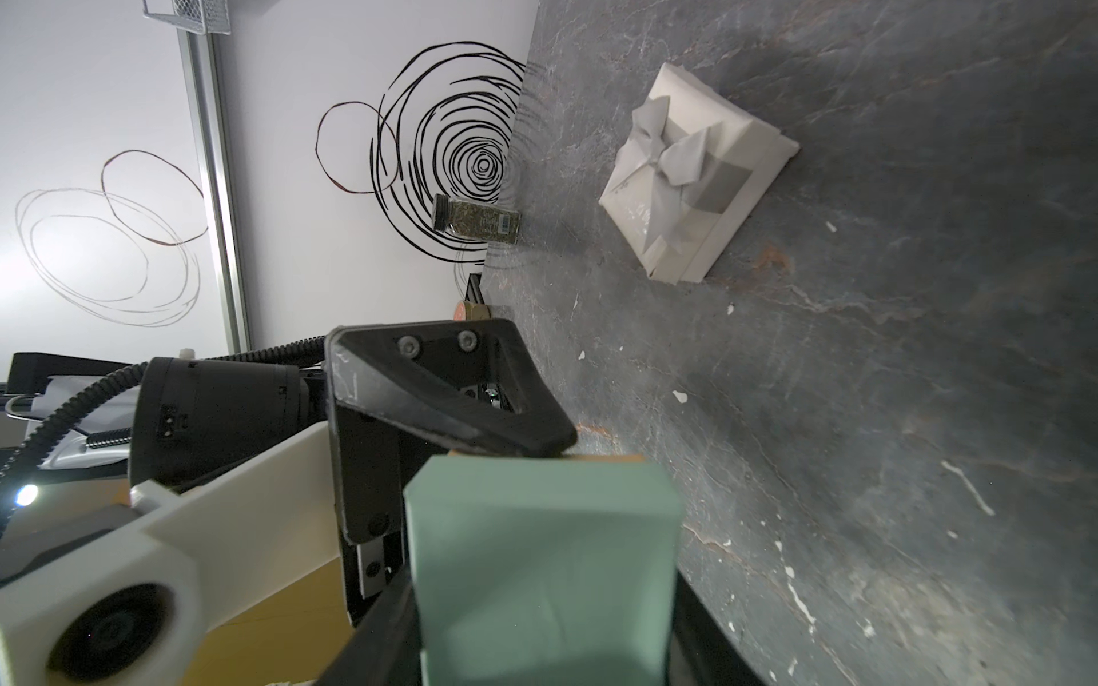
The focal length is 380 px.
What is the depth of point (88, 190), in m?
0.515
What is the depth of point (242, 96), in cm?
50.5
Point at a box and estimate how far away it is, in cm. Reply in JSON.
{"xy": [707, 206], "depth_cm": 17.3}
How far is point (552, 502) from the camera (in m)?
0.067
